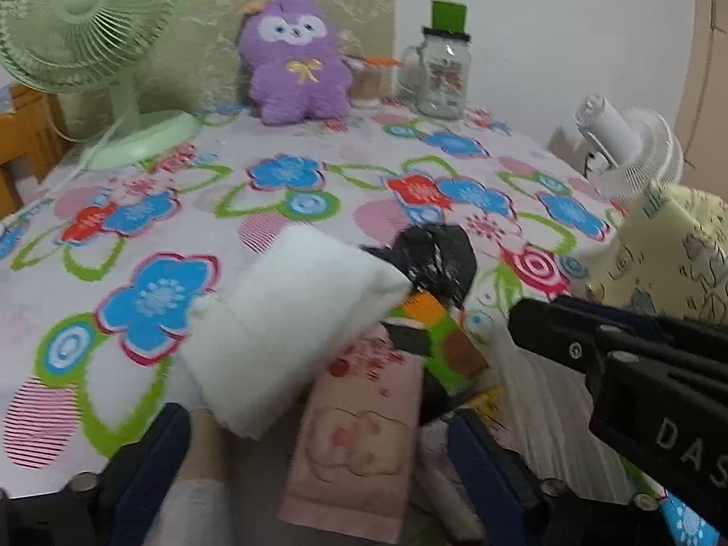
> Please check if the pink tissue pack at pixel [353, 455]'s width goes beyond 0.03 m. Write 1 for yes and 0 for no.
1
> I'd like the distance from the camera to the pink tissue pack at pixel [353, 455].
11.5 cm
